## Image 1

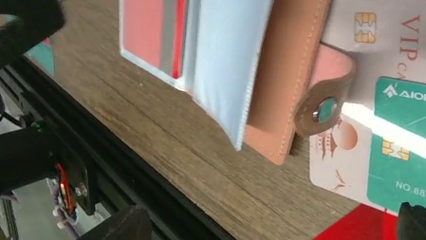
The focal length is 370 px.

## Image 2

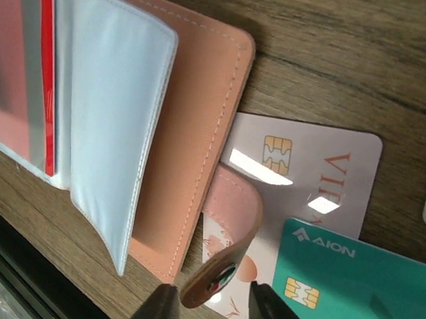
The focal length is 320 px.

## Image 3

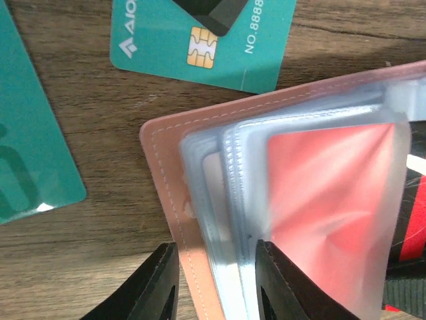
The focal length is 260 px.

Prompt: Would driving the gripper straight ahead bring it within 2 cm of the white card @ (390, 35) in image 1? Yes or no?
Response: no

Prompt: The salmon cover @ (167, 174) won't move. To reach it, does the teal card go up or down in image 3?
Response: down

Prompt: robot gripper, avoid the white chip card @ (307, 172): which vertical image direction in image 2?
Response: down

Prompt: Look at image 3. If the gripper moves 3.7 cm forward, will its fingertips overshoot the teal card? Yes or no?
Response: yes

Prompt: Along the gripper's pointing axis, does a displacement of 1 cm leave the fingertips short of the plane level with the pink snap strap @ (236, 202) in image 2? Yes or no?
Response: yes

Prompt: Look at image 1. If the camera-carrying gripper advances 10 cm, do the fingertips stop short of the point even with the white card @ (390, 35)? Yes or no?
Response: no

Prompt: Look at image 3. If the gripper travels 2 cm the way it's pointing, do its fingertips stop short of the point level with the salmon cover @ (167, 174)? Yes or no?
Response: no

